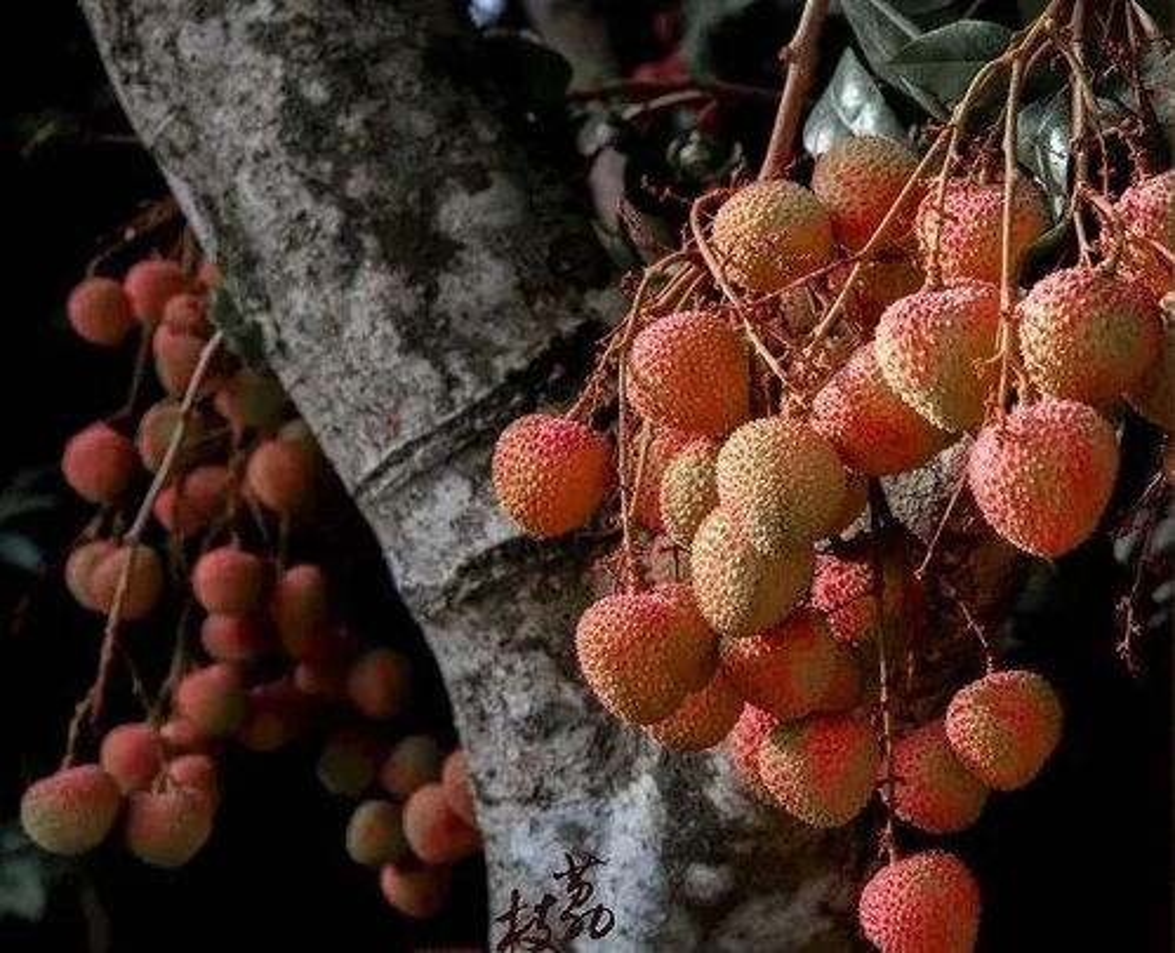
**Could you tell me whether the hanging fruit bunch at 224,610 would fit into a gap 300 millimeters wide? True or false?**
true

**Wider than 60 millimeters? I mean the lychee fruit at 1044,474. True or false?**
false

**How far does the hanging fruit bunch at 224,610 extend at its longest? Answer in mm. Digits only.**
261

